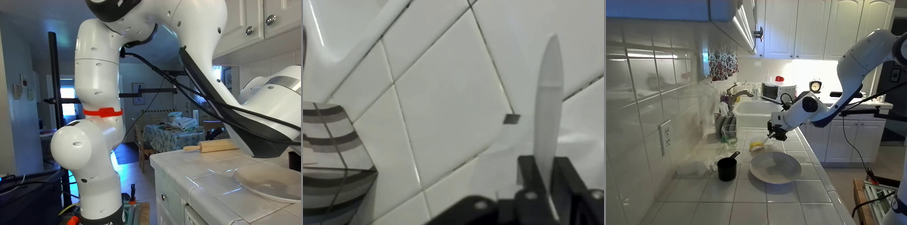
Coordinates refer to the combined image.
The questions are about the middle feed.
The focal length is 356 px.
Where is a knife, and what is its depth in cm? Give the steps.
Pixel: (548, 104)
Edge pixels: (534, 111), (561, 113)
Span in pixels = sqrt((561 - 534)^2 + (113 - 111)^2) = 27 px
Physical span ≈ 1.2 cm
Distance = focal length * physical span / span in pixels = 356 * 1.2 / 27 = 15.8 cm
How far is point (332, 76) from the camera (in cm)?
43.8
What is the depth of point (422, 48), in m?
0.33
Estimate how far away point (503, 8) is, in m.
0.27
